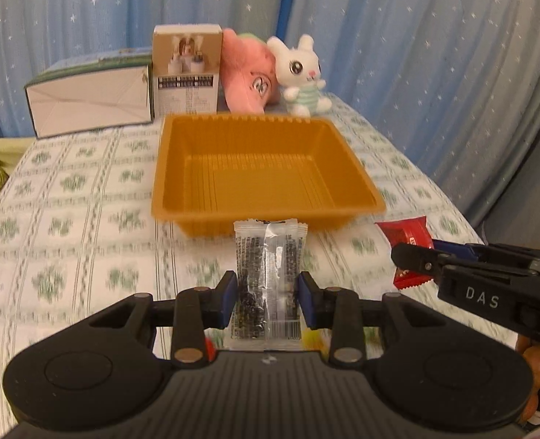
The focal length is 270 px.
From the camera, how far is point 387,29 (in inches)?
24.51

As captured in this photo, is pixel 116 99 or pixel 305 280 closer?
pixel 305 280

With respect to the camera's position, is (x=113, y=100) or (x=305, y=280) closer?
(x=305, y=280)

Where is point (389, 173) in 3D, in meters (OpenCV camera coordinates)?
(0.225, -0.085, 0.473)

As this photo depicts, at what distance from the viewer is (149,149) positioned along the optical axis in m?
0.412

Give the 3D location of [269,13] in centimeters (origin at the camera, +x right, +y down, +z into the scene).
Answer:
(0.0, -51.8, 54.4)

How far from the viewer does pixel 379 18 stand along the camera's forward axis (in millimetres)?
601

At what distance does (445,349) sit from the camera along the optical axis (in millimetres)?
55

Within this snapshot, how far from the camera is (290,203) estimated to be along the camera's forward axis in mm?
374

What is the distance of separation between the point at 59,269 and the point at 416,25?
1030 millimetres

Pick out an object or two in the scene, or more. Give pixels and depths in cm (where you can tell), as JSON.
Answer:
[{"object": "orange tray", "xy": [265, 214]}, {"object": "white rabbit plush", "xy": [301, 75], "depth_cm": 48.9}, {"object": "white box", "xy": [90, 101], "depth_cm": 39.1}, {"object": "red packet", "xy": [407, 236], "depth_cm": 19.0}, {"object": "tan carton", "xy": [186, 72], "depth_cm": 44.2}, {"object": "pink plush", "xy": [248, 79], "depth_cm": 49.4}]

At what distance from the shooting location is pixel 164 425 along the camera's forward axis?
0.038 m

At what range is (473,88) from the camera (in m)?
0.737

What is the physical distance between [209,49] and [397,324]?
513mm

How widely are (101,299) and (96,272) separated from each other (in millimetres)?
36

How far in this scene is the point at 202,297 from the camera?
0.100m

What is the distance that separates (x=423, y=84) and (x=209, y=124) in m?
0.762

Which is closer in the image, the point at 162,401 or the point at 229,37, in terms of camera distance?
the point at 162,401
